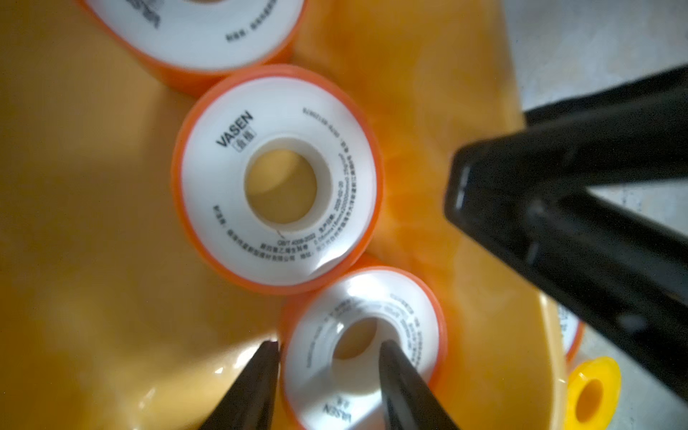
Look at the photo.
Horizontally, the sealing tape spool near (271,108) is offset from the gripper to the left.
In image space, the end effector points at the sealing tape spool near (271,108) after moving up.
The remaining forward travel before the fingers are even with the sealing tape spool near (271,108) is 1.0 inches.
